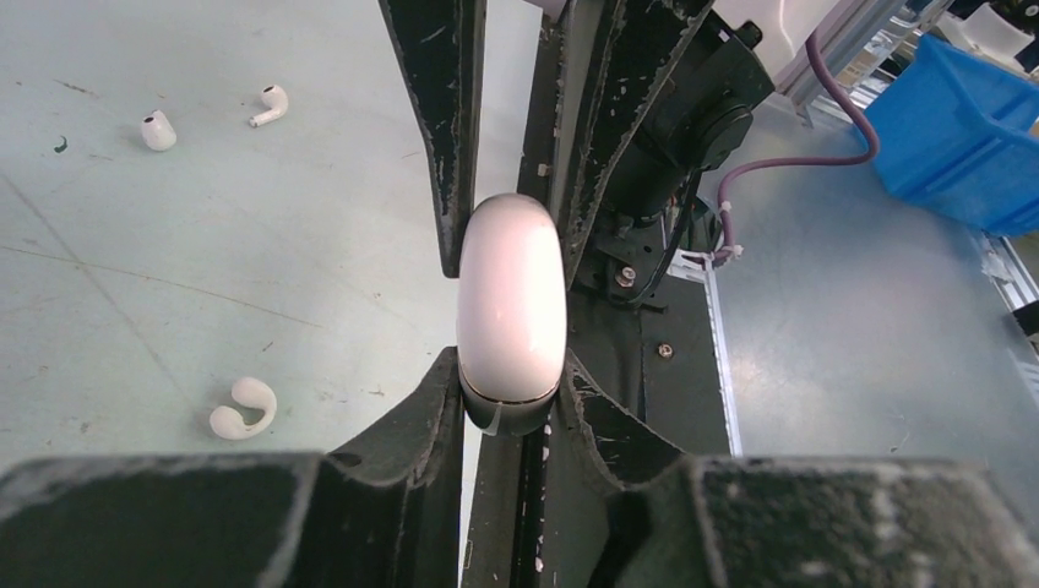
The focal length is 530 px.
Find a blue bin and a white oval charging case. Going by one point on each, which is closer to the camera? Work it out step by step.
Blue bin: pixel (969, 110), depth ≈ 51.8 cm
White oval charging case: pixel (511, 294), depth ≈ 10.6 cm
Depths: 10.6 < 51.8
Closer to the camera: white oval charging case
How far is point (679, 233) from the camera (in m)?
0.345
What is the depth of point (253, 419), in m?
0.237
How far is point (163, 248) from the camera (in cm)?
26.7
